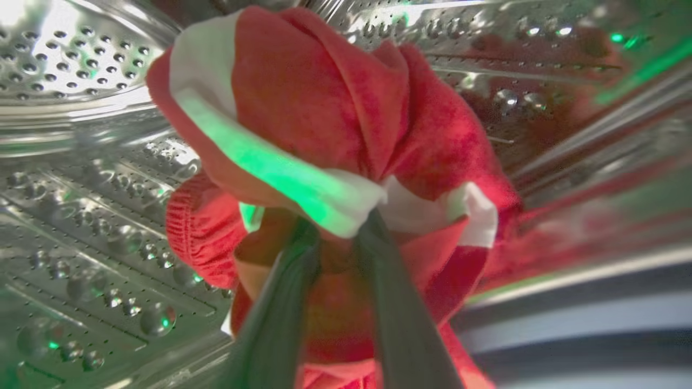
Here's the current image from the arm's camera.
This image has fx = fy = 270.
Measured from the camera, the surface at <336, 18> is twenty-eight centimetres away.
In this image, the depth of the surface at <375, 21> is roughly twenty-seven centimetres.
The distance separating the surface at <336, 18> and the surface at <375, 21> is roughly four centimetres.
